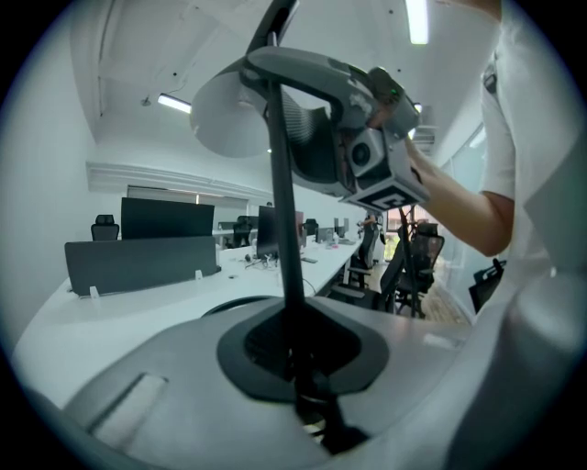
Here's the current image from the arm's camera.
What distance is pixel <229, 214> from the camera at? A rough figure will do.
444 cm

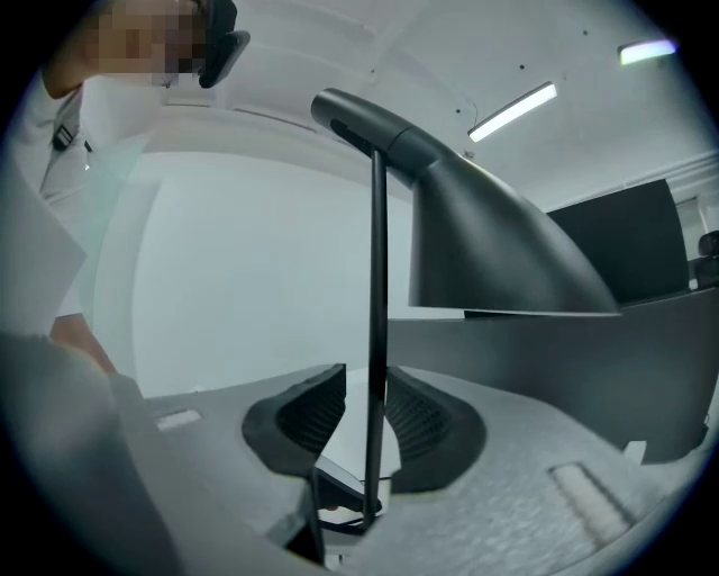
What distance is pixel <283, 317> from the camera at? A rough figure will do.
127 cm

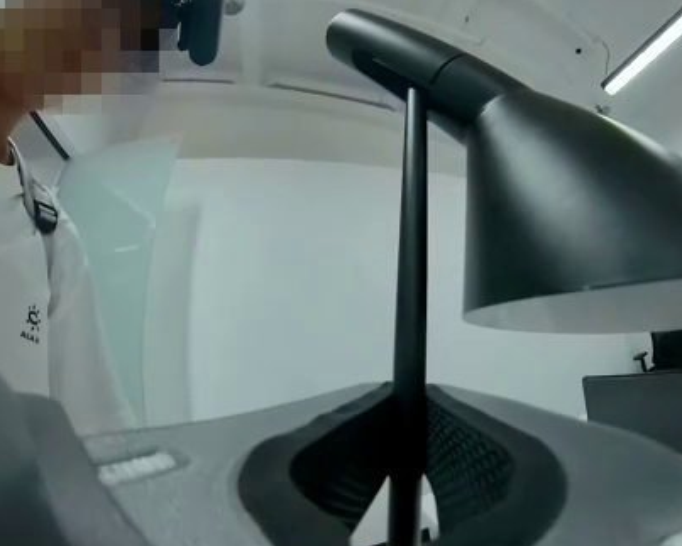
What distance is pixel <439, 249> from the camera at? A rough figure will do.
171 cm

